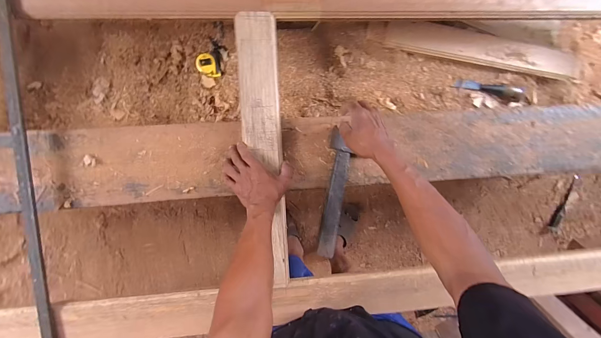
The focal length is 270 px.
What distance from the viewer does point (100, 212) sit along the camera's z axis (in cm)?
122.2

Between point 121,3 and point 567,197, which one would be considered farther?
point 567,197

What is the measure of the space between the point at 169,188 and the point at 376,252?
3.428 feet

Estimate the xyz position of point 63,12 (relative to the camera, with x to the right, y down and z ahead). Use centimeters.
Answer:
(-48.9, -32.5, 56.7)

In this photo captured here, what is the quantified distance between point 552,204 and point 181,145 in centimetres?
170.8

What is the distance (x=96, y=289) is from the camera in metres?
1.302

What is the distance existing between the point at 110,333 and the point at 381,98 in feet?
2.931

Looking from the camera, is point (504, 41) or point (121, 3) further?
point (504, 41)

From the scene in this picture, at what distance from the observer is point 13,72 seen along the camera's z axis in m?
0.559

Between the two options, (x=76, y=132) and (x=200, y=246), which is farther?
(x=200, y=246)

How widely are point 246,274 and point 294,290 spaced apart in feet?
0.858

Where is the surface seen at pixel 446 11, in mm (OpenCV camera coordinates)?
(339, -367, 637)

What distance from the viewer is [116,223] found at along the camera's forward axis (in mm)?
1251

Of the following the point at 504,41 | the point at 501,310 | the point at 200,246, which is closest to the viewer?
the point at 501,310

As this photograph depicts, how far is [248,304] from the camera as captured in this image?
1.269ft

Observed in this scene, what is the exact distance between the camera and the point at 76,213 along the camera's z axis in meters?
1.223

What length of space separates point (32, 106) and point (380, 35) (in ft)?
3.148

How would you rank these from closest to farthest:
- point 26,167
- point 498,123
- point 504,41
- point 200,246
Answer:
point 26,167 < point 498,123 < point 504,41 < point 200,246

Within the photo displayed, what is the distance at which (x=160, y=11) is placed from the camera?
0.579 m

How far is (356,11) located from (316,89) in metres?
0.231

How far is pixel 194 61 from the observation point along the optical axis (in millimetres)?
765

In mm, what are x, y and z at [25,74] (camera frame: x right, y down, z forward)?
(-742, -256, 738)

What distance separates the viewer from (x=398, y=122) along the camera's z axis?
0.681 meters
